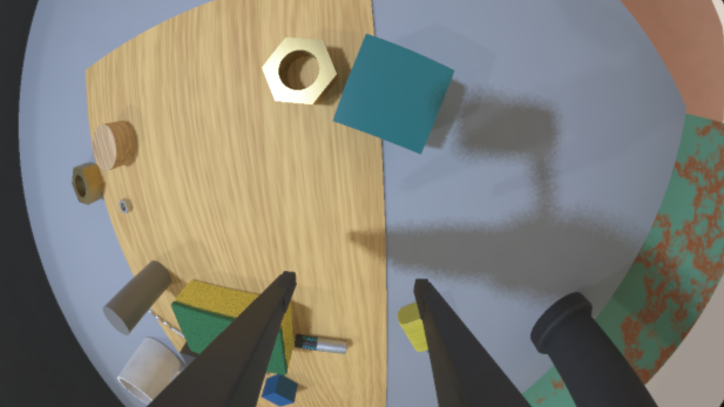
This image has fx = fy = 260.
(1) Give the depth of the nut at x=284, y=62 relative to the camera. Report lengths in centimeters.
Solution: about 13.4 cm
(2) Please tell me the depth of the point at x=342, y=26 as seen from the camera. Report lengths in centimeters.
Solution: about 13.8 cm
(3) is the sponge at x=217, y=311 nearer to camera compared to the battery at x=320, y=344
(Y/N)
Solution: Y
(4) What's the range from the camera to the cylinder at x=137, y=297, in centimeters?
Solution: about 15.7 cm
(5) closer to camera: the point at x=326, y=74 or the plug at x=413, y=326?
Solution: the point at x=326, y=74
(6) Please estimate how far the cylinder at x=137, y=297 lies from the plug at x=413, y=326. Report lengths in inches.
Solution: about 9.7 in
